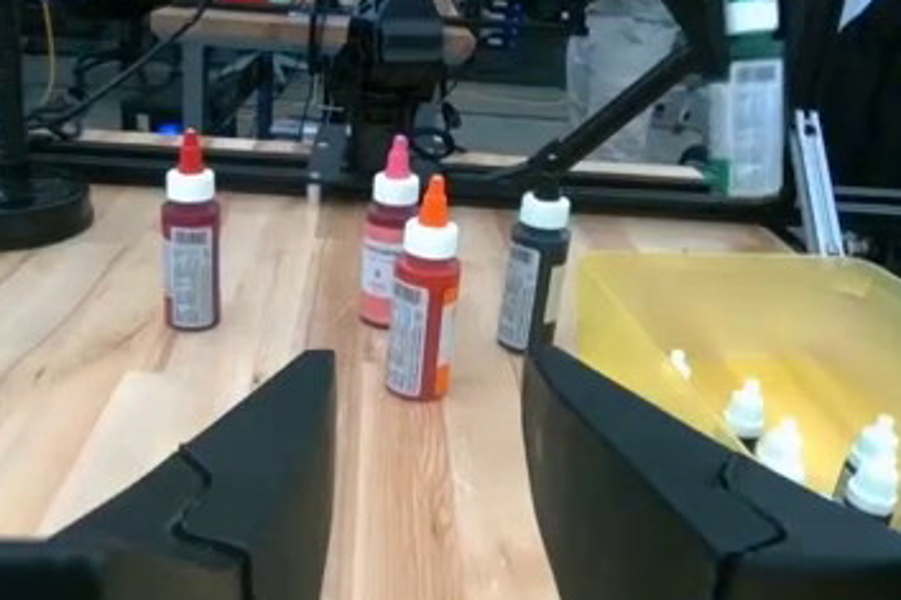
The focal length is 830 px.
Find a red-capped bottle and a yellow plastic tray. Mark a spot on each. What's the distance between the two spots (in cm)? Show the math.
Red-capped bottle: pixel (192, 208), depth ≈ 48.0 cm
Yellow plastic tray: pixel (856, 351), depth ≈ 49.8 cm
Offset in the image plane ≈ 40.7 cm
Depth offset = 49.8 − 48.0 = 1.8 cm
Distance = √(offset in the image plane² + depth offset²) = √(40.7² + 1.8²) = 40.7 cm
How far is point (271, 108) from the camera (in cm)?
221.5
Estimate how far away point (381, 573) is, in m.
0.327
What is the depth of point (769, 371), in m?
0.496
